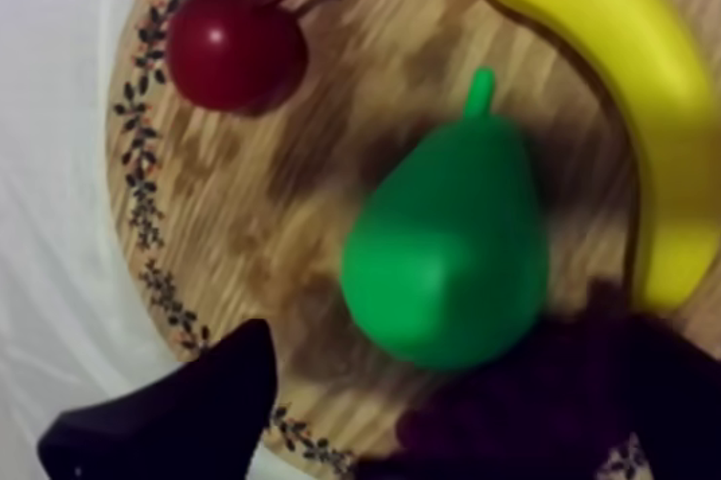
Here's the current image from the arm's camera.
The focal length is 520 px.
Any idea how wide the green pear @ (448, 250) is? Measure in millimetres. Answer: Just about 77 mm.
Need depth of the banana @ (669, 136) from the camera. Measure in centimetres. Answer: Approximately 14.7 cm.
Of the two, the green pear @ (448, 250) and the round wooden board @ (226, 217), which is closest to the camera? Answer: That's the green pear.
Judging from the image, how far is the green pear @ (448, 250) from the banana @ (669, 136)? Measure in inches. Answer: Straight line: 3.0 in.
